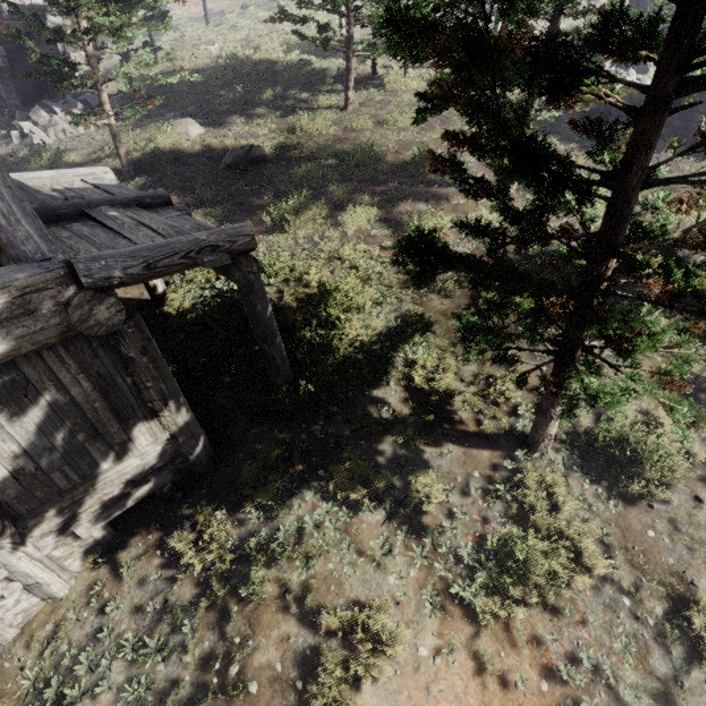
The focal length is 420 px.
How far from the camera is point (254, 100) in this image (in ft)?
68.0

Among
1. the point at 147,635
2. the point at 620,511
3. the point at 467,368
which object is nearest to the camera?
the point at 147,635

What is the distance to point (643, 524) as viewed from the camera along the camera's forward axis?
6.46m

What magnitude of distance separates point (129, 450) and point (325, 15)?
41.3 m

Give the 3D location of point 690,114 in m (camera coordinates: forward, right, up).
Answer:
(16.50, 13.67, 9.67)

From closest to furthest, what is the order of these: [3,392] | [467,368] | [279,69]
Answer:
[3,392], [467,368], [279,69]

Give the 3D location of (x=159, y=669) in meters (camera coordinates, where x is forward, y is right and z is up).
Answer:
(5.42, -2.40, -3.93)

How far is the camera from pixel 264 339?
7.34 m

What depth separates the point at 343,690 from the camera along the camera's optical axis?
4.93 meters

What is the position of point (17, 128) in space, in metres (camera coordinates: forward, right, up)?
(20.17, -15.93, 10.72)

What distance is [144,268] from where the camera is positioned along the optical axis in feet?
17.0

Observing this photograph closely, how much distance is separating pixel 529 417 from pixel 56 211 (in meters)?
8.47

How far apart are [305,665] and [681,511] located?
19.6 feet

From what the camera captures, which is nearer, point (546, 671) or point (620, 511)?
point (546, 671)

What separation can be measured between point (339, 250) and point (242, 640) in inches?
353

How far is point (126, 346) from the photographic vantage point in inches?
214

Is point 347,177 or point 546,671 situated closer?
point 546,671

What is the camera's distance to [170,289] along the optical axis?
11.2 m

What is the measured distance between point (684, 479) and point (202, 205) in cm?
1460

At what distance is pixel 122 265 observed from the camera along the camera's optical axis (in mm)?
4995

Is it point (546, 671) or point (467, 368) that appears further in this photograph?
point (467, 368)

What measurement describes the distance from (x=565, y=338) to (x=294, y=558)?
497 cm

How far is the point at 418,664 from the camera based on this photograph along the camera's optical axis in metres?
5.26
